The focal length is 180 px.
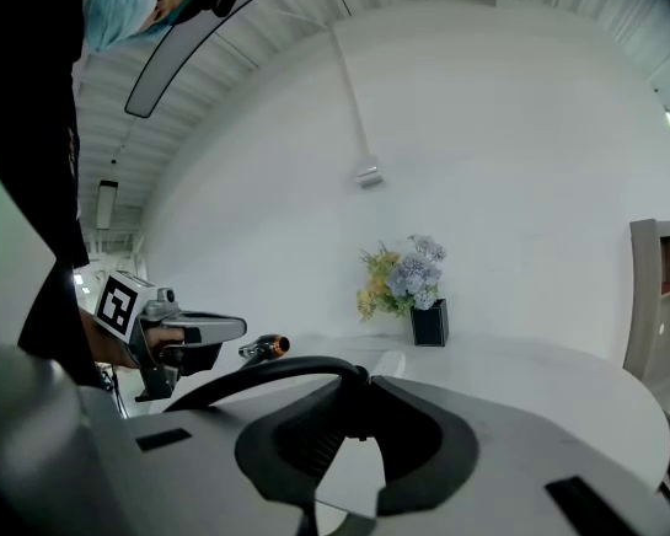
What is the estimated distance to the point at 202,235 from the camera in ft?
3.781

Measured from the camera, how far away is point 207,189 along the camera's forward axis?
1123 millimetres

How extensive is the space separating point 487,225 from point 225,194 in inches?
50.51

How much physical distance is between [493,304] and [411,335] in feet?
0.954

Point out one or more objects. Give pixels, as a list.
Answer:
- cord [251,378]

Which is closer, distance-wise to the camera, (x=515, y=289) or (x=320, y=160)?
(x=515, y=289)

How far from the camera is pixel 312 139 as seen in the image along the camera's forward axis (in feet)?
2.404

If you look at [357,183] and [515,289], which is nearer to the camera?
[515,289]

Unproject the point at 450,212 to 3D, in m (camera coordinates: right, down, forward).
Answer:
(0.359, -0.184, 0.510)

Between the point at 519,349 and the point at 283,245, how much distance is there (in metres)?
0.898

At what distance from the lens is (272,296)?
857mm

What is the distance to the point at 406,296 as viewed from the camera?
402 millimetres

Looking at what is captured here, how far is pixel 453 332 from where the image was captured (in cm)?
50.1

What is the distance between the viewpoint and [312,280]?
2.461ft

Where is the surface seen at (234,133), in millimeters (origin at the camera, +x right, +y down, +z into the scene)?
(-655, -853, 998)

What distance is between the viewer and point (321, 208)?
2.361ft

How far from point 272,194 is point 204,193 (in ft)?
2.303

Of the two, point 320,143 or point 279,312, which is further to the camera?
point 279,312
